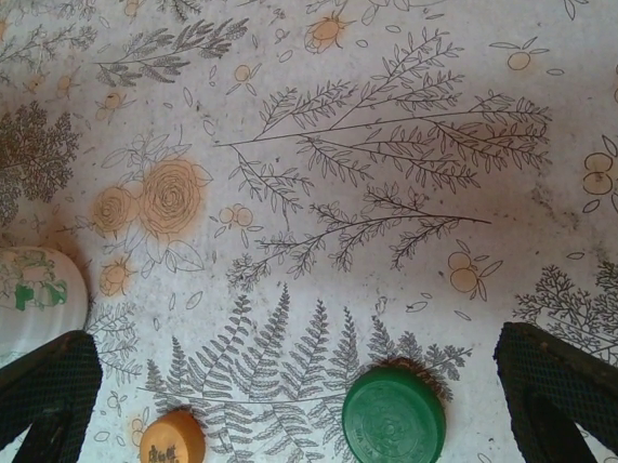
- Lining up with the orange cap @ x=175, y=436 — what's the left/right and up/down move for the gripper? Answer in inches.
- 2.2 inches to the left / 4.4 inches down
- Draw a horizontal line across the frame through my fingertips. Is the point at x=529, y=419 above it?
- no
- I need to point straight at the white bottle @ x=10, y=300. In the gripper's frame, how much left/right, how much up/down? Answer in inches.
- 5.3 inches to the left / 2.2 inches down
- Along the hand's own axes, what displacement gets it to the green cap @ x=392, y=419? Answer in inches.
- 1.5 inches to the right / 2.9 inches down / 1.4 inches forward
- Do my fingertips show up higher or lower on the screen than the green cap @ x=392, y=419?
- higher
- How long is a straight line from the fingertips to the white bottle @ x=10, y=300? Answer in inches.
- 6.6 inches
